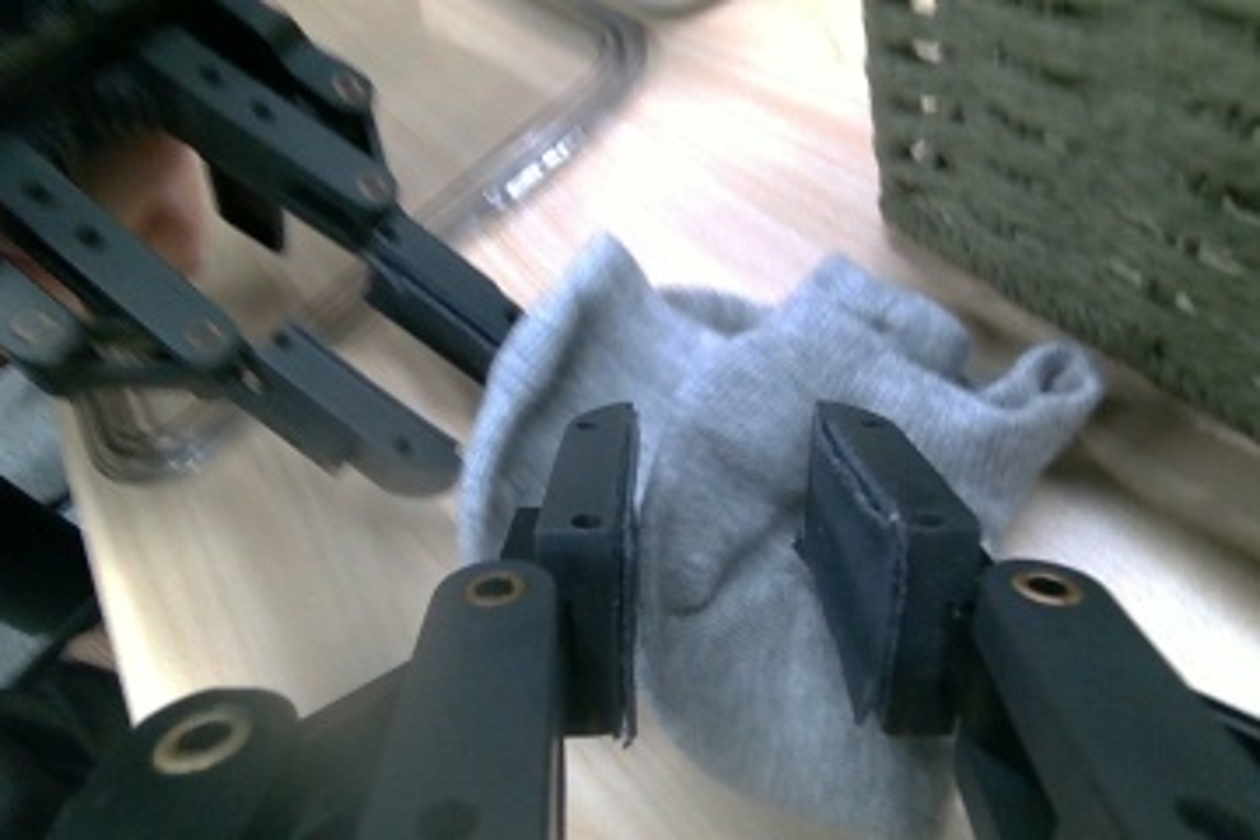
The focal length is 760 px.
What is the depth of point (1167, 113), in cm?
9.8
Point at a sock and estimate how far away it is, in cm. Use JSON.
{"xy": [757, 439], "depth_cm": 10.2}
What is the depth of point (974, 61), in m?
0.12
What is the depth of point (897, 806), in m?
0.09
